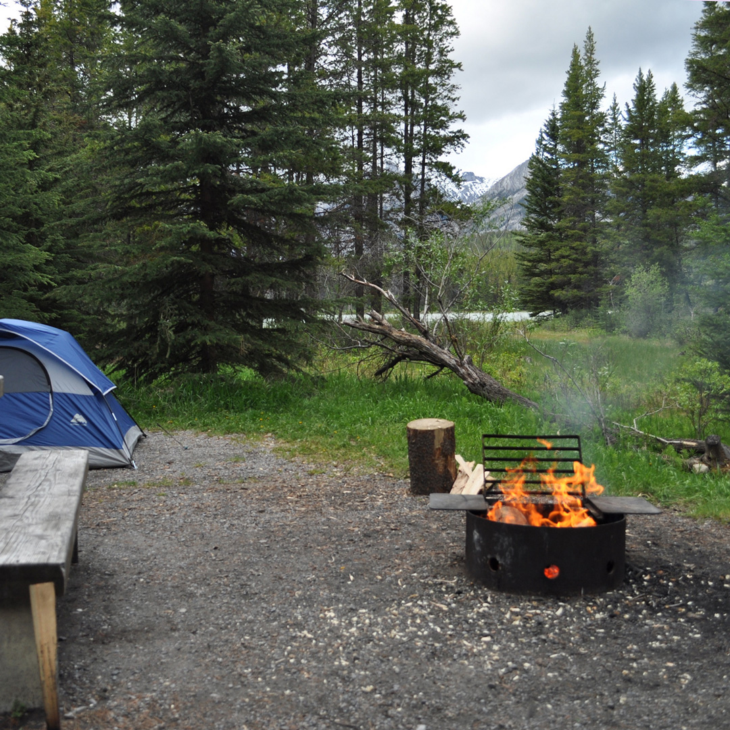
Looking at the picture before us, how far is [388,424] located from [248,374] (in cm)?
612

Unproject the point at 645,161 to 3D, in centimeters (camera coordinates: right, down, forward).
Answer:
(1302, -947, 2927)

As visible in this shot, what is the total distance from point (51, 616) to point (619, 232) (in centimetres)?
3006

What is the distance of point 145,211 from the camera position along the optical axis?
31.7 ft

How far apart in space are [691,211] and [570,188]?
781 centimetres

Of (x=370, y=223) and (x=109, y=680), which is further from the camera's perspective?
(x=370, y=223)

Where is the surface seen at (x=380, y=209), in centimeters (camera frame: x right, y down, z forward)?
(56, -548, 2216)

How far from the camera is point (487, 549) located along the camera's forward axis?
11.7ft

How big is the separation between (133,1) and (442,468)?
7983 mm

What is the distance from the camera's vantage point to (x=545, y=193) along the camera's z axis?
3288 cm

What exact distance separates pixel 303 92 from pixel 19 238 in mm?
4984

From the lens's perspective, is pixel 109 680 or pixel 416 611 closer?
pixel 109 680

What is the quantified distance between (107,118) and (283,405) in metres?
16.4

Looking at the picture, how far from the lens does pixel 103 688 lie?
2.66 metres

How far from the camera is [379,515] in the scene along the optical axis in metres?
5.04

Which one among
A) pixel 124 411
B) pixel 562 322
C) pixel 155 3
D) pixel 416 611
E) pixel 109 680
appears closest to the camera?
pixel 109 680

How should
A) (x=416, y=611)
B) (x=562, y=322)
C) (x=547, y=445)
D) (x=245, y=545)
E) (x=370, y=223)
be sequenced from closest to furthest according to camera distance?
(x=416, y=611)
(x=245, y=545)
(x=547, y=445)
(x=370, y=223)
(x=562, y=322)

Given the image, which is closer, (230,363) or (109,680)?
(109,680)

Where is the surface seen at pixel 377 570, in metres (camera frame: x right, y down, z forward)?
(0.08, 1.27, 3.90)

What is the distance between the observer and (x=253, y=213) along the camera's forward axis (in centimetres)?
1496

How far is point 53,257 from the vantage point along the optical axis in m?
12.5

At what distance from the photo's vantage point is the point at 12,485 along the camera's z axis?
3473 millimetres

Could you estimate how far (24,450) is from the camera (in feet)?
20.3
